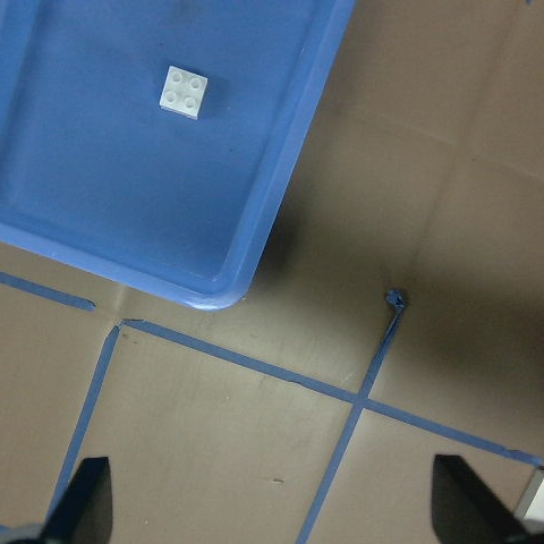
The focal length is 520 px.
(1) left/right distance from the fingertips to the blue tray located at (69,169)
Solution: 15.8 centimetres left
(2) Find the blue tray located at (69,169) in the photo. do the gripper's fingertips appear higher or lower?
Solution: lower
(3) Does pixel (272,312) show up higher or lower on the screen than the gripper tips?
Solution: higher
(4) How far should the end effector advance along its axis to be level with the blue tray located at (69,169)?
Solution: 31.9 centimetres
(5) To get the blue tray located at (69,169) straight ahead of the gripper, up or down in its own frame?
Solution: up
